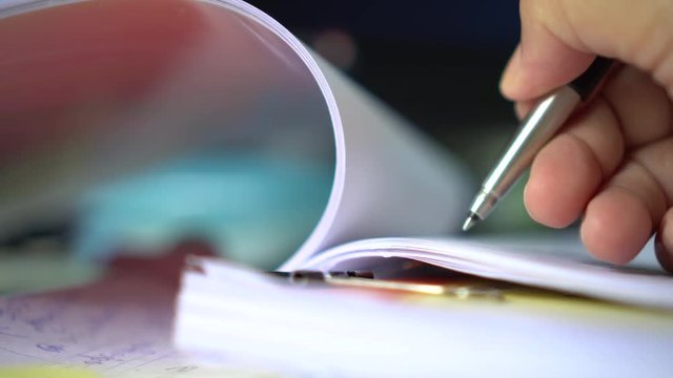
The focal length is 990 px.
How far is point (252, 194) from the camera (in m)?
0.251
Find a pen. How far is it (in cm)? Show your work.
Position in the image: (534, 137)
Endpoints: (463, 229), (602, 57)
Size in pixels = √((602 - 463)² + (229 - 57)²) = 221 px
True size ≈ 5.0 cm
Depth = focal length · true size / size in pixels = 990 · 5.0 / 221 = 22.4 cm
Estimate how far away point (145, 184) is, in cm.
24.5
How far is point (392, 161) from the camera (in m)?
0.255
